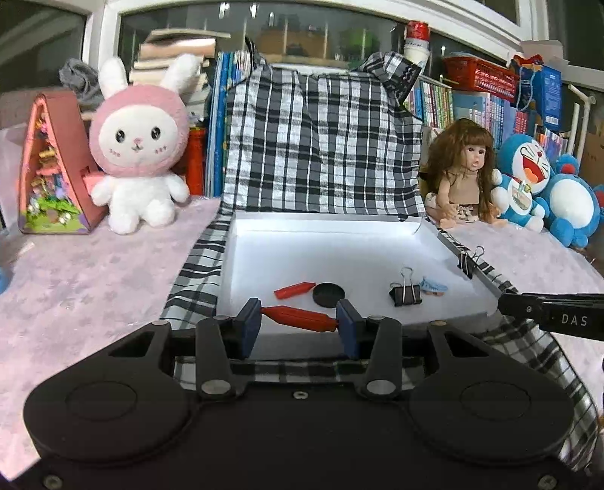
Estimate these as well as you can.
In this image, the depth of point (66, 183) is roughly 33.3 cm.
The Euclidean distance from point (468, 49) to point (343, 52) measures 42.6 cm.
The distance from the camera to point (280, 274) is 32.2 cm.
